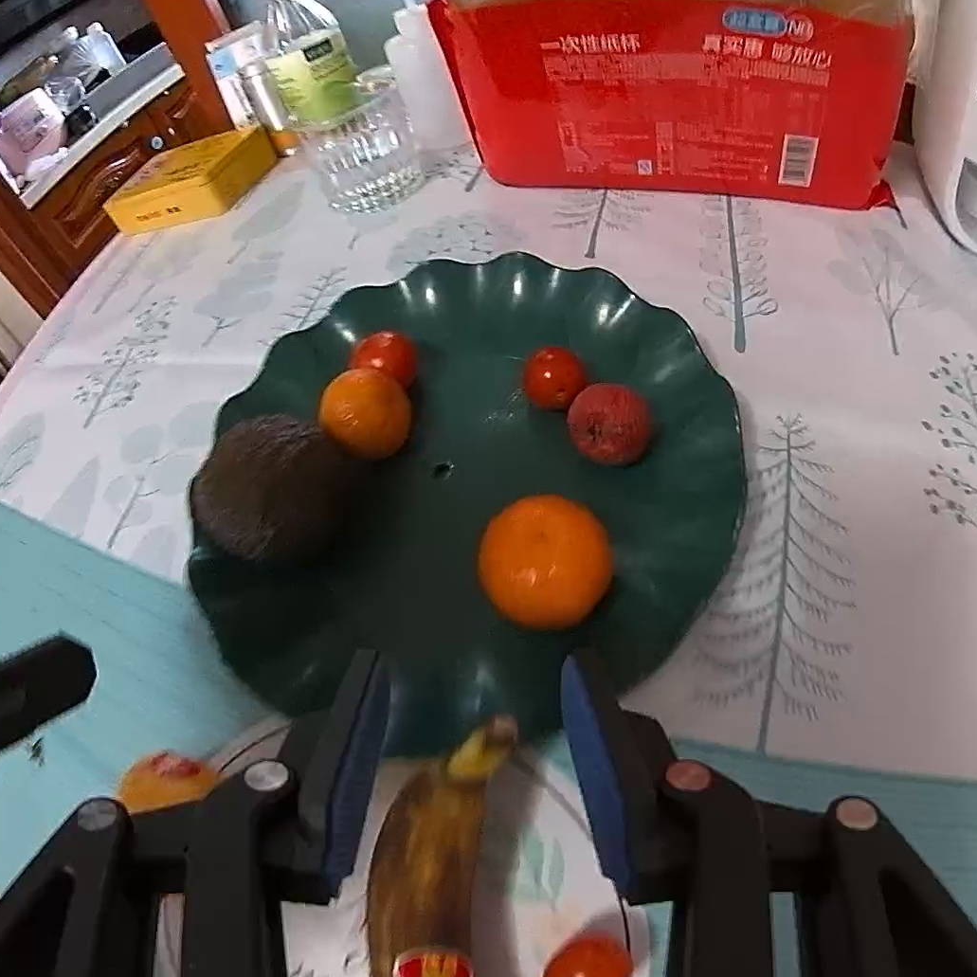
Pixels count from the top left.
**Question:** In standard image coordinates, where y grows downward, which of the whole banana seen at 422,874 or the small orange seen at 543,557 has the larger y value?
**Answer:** The whole banana.

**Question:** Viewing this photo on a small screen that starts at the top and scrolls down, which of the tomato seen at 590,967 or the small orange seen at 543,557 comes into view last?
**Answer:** The tomato.

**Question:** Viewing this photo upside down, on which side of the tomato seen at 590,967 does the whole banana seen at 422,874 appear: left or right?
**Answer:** Right.

